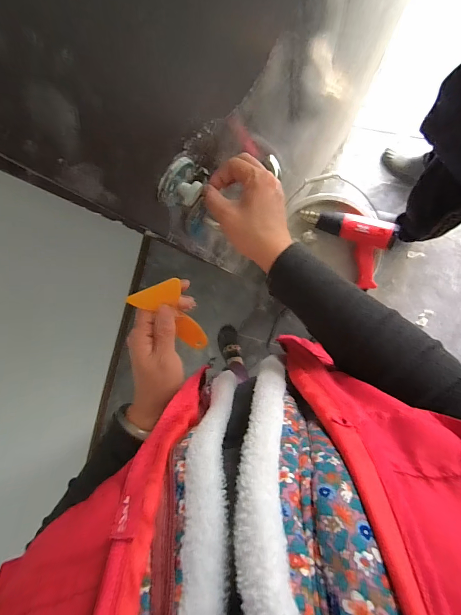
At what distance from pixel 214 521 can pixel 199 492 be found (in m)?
0.02

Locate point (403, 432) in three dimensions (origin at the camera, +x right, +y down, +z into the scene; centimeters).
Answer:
(12.1, 8.7, 22.6)

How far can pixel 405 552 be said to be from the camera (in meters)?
0.15

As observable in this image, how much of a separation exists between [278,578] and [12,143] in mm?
238

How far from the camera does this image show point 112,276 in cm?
148.0

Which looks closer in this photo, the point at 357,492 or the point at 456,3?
the point at 357,492

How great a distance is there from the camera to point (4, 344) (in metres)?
0.61

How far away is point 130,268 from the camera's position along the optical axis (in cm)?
162.0

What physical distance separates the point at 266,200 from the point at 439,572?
307 mm

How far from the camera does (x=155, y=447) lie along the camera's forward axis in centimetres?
23.6

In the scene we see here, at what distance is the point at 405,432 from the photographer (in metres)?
0.23

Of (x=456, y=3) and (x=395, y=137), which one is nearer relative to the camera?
(x=456, y=3)

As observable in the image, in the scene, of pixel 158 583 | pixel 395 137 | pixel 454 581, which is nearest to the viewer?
pixel 454 581

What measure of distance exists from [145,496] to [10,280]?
601mm

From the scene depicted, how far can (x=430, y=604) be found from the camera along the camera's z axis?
0.13 metres

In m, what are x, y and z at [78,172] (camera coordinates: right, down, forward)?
(-0.095, -0.085, 0.203)

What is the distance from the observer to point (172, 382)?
34.7 cm

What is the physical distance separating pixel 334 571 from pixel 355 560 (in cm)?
1.1

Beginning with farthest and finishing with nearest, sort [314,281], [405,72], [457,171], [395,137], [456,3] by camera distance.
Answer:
1. [395,137]
2. [405,72]
3. [456,3]
4. [457,171]
5. [314,281]

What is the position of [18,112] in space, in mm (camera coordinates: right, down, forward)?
(-97, -89, 147)

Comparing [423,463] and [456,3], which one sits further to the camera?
[456,3]

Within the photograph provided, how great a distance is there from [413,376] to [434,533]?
0.15m
